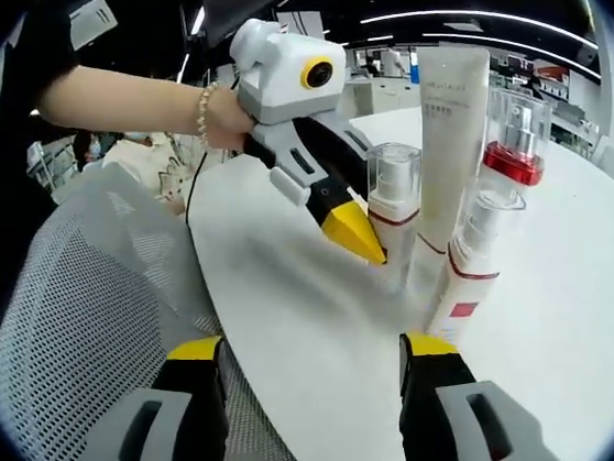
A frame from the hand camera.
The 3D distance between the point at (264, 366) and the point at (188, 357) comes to 9 cm.
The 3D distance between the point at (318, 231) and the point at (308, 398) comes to 19 cm.
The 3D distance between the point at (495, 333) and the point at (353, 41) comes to 627 cm.
